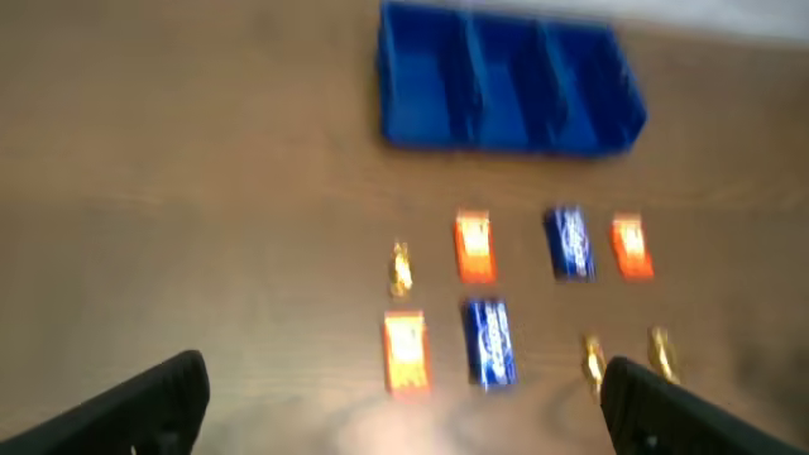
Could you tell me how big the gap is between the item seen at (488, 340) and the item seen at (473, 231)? 26 millimeters
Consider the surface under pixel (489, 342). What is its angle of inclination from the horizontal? 8 degrees
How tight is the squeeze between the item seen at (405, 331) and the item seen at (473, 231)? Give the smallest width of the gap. 59 millimeters
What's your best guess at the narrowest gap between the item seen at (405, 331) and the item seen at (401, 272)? 15 millimeters
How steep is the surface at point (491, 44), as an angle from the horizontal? 87 degrees
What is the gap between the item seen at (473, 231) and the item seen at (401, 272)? 53 millimeters
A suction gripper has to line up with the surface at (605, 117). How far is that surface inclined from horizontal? 90 degrees
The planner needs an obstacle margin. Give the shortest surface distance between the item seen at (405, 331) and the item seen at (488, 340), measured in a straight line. 37 millimeters
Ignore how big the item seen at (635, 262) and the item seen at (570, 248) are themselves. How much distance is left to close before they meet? 41 millimeters
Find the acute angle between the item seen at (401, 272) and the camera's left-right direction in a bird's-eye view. 89 degrees
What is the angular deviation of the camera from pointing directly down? 28 degrees
